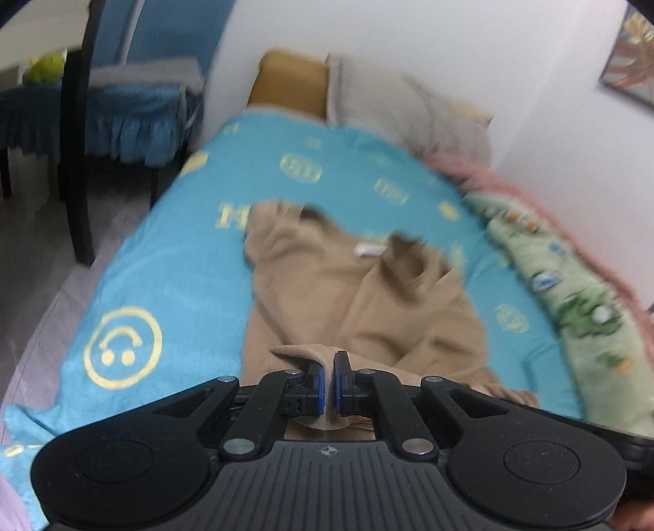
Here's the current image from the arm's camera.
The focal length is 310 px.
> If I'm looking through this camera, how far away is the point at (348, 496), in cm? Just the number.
4.6
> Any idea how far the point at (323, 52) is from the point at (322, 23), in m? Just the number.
0.117
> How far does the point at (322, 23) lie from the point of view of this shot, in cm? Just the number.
77.5
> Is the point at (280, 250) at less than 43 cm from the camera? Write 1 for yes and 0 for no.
1
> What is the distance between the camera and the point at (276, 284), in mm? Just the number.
264
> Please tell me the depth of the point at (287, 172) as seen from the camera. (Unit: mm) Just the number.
488
